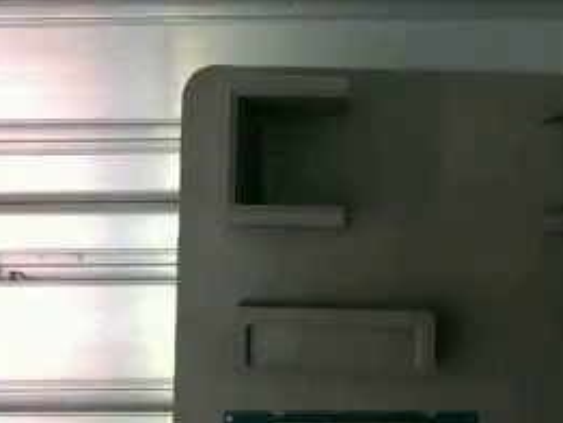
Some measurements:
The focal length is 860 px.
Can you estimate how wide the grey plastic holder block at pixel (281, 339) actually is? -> 19 millimetres
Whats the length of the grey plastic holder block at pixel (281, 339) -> 55 millimetres
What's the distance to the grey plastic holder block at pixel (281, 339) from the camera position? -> 242 millimetres
